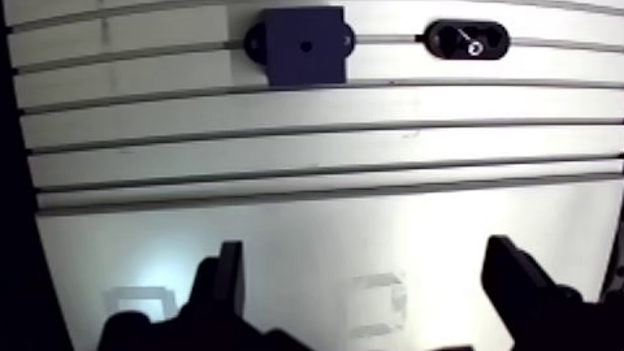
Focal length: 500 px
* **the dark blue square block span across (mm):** 75
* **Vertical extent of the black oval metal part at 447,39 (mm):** 56
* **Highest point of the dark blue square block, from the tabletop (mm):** 72
